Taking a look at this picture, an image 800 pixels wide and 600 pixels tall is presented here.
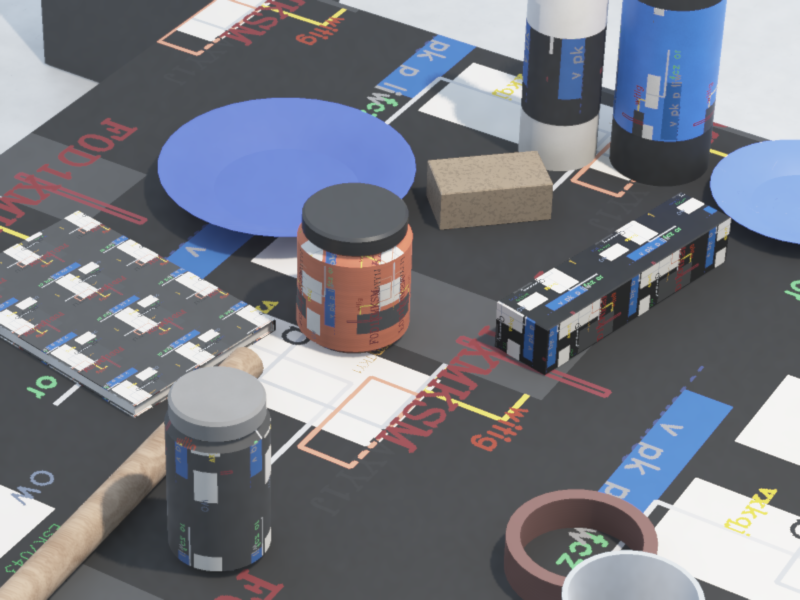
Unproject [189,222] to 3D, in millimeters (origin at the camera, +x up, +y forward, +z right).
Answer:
(57, 1908, -154)

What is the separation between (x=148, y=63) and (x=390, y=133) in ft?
0.781

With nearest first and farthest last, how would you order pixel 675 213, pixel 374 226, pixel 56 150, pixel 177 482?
pixel 177 482 < pixel 374 226 < pixel 675 213 < pixel 56 150

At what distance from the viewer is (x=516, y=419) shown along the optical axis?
172.8 cm

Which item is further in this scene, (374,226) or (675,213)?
(675,213)

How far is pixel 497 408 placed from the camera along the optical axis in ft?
5.700

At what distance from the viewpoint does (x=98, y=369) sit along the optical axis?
1.744 meters

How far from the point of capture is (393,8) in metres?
3.767

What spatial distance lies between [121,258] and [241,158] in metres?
0.165

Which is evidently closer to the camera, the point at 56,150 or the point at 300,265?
the point at 300,265

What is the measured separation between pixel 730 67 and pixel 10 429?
6.947 feet

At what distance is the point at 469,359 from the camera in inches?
70.11

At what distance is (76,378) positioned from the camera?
174.8 centimetres

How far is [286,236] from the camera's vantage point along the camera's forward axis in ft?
6.223

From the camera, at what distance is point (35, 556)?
61.71 inches

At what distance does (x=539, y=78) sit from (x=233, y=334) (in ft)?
1.077

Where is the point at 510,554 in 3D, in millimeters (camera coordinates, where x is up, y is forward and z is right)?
(-154, 1583, 67)
